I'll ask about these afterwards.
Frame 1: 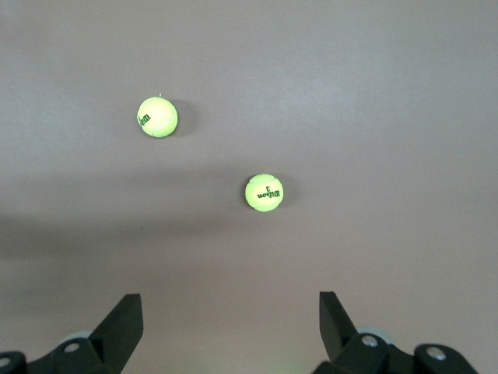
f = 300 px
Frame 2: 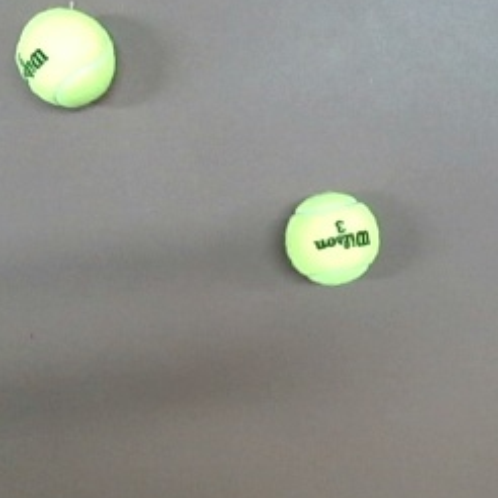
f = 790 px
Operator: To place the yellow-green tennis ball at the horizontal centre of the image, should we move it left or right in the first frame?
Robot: right
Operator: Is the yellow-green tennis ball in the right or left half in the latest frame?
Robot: right
